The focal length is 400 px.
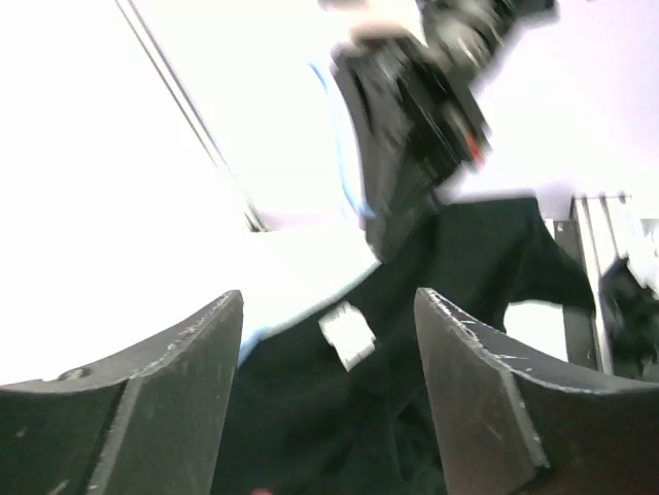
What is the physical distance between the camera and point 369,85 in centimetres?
23.0

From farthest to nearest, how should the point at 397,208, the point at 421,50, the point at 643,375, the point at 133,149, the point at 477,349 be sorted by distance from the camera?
the point at 133,149 > the point at 643,375 > the point at 397,208 > the point at 421,50 > the point at 477,349

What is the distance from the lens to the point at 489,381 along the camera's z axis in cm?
8.0

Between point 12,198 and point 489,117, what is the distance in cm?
74.9

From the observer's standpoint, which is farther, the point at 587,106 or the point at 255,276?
the point at 255,276

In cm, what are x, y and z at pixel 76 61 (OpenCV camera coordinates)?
(-41.8, -30.8, 64.9)

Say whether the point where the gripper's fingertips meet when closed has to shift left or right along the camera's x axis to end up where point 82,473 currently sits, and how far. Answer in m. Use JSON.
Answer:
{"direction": "left", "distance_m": 0.036}

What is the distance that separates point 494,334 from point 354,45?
0.646ft

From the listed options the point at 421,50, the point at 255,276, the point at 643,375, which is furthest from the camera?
the point at 255,276

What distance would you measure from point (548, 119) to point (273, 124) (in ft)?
1.667

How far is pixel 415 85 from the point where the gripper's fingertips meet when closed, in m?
0.143

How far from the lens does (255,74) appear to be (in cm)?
75.2

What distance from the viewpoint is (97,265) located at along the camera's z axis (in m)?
0.672

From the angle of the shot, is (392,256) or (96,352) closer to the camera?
(392,256)

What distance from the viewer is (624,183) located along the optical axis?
71.0 cm

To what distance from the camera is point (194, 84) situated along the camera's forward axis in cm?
80.4

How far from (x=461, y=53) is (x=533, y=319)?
50.6 cm

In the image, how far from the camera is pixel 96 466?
0.063 metres

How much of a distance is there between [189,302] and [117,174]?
0.299 m

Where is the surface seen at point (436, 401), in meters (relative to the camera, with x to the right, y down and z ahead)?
(0.031, 0.046, 0.122)

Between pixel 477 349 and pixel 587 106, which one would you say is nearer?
pixel 477 349

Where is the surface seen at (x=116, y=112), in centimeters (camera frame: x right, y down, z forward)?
(-38.7, -24.6, 71.3)

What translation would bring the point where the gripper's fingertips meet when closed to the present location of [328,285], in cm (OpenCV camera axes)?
(-0.6, 5.1, 66.0)

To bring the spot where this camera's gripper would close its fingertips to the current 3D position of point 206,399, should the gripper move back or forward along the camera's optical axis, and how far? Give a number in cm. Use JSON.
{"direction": "back", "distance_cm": 4.3}

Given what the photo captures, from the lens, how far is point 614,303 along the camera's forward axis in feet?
1.589

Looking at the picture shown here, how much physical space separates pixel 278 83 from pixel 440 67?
23.53 inches

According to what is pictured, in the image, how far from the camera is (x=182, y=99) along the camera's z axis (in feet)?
2.706
